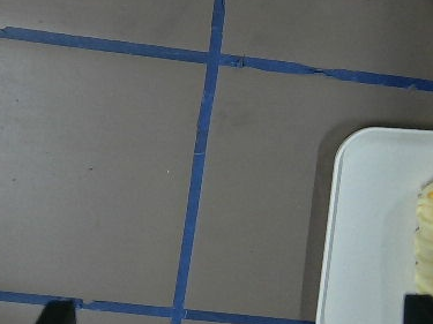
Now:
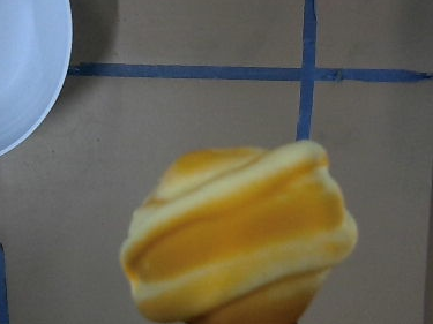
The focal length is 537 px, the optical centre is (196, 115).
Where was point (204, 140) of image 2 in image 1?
[116, 109]
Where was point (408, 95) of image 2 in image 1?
[300, 86]
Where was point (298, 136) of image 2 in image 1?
[201, 114]
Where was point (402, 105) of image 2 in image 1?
[294, 95]
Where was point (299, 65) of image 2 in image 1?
[207, 49]
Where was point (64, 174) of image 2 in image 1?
out of view
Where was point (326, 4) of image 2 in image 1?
out of view
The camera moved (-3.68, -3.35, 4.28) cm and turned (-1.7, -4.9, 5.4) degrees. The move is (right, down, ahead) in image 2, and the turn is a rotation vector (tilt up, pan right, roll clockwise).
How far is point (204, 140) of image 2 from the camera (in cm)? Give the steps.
Match in image 1: (116, 109)
Lens distortion: small
Corrected for the turn = (116, 109) rotated by (1.7, 4.9, -5.4) degrees = (161, 99)
Shift in x = 161 − 204 = -43 px
Pixels from centre = 161 − 196 = -35 px
Depth = (focal length × move right − pixels from centre × move ahead) / shift = (537 × (-3.68) − (-35) × 4.28) / (-43) = (-1976.16 − (-149.8)) / (-43) = -1826.36 / (-43) = 42.5 cm
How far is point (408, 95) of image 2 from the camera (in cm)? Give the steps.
Match in image 1: (300, 86)
Lens distortion: small
Corrected for the turn = (300, 86) rotated by (1.7, 4.9, -5.4) degrees = (345, 57)
Shift in x = 345 − 408 = -63 px
Pixels from centre = 345 − 196 = 149 px
Depth = (focal length × move right − pixels from centre × move ahead) / shift = (537 × (-3.68) − 149 × 4.28) / (-63) = (-1976.16 − 637.72) / (-63) = -2613.88 / (-63) = 41.5 cm
